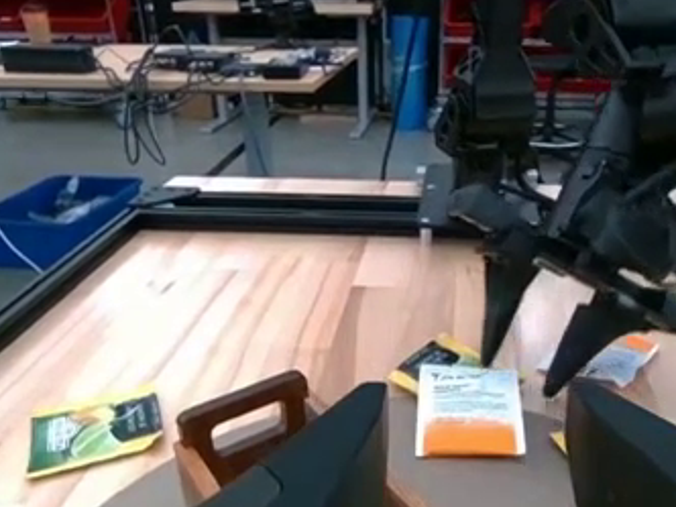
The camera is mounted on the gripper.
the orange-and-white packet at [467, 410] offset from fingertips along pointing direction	28 centimetres
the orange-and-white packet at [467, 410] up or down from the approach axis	down
